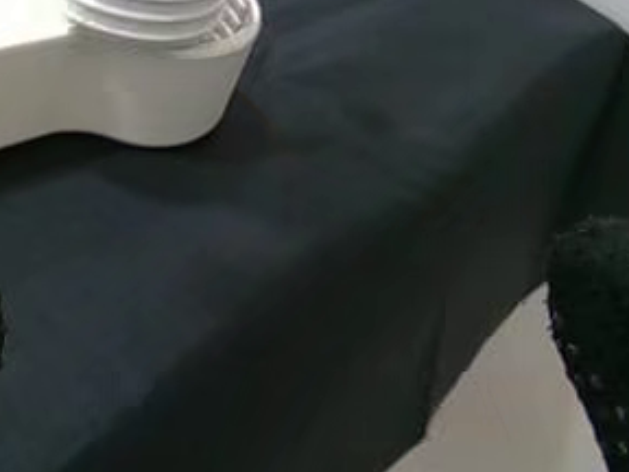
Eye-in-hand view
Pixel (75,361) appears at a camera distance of 200 mm.
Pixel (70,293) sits 210 mm from the camera.
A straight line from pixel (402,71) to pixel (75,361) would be 178 mm long.
